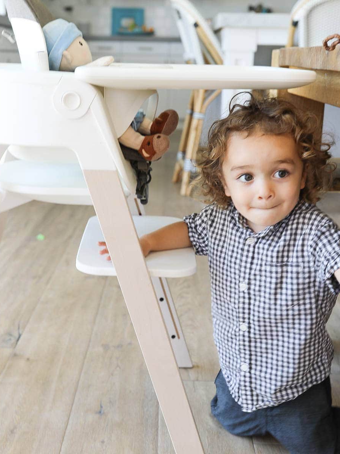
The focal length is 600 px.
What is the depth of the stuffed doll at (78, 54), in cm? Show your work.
Edges: (44, 38), (169, 146)
Actual size ≈ 26.3 cm
Apparent size = √((169 - 44)² + (146 - 38)²) = 165 px
Depth = focal length × actual size / apparent size = 600 × 26.3 / 165 = 95.6 cm
